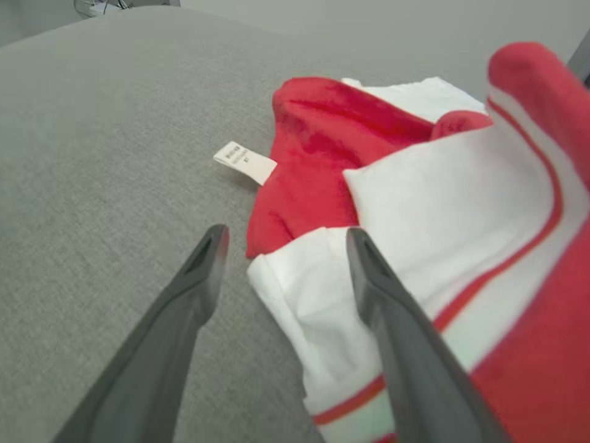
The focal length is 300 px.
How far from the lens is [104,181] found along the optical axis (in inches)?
7.09

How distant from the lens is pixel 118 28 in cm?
34.8

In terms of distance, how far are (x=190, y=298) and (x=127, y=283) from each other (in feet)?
0.277

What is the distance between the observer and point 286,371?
0.121 metres

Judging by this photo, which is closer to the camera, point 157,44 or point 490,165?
point 490,165

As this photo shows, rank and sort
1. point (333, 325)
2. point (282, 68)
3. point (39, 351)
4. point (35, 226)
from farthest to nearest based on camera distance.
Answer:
point (282, 68) → point (35, 226) → point (39, 351) → point (333, 325)

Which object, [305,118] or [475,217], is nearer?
[475,217]

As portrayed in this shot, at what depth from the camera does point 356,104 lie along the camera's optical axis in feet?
0.587

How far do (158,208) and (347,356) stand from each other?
128 mm

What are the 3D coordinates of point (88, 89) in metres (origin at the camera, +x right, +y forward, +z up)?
(-0.174, 0.245, 0.111)

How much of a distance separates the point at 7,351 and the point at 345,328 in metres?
0.142

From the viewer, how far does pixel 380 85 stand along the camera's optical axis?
11.10 inches

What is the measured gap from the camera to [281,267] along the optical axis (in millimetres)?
126

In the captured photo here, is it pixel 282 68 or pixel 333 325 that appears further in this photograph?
pixel 282 68

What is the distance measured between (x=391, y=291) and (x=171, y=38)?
1.229ft

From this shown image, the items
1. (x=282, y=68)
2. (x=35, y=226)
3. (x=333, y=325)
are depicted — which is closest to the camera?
(x=333, y=325)

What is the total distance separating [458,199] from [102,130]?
22.8cm

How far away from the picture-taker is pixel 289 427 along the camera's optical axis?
110 mm

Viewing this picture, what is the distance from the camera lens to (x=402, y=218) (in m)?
0.127

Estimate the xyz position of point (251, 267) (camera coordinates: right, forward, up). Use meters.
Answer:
(-0.018, 0.124, -0.019)

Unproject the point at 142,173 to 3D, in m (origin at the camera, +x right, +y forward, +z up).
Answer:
(-0.095, 0.186, 0.030)

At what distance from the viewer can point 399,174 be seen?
13.7 cm

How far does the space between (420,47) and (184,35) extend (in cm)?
41.5
